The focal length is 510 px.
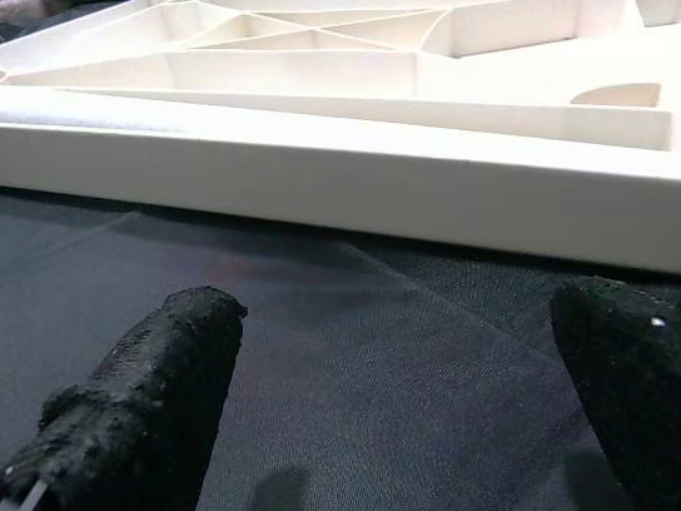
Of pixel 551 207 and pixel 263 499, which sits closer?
pixel 263 499

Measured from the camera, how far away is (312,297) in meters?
0.177

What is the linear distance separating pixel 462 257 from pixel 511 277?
0.019 meters

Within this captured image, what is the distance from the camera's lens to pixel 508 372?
0.466ft

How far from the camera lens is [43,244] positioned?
22.6cm

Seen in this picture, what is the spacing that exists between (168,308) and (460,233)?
0.382 feet

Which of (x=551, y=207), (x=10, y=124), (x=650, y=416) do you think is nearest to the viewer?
(x=650, y=416)

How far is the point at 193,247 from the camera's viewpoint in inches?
8.17

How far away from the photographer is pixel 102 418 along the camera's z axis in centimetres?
6.0

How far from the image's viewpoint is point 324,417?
143 mm

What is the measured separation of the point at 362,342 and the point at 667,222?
9.6 centimetres

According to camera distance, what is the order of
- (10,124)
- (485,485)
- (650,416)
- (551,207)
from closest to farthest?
(650,416)
(485,485)
(551,207)
(10,124)

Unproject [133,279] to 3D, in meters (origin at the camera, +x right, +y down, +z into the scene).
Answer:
(-0.081, 0.010, 0.200)

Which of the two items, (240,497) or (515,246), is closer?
(240,497)

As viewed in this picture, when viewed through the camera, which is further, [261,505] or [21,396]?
[21,396]

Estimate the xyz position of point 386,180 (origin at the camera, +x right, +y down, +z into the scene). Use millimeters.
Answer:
(16, -25, 172)

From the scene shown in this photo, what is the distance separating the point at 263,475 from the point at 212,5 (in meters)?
0.372

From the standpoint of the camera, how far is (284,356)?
0.529ft

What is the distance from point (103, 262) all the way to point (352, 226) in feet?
0.347

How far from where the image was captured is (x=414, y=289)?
0.171 m

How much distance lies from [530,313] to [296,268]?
0.274ft

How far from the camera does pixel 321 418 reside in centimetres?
14.2

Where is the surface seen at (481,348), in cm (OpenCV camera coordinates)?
(4.3, 2.8, 15.0)
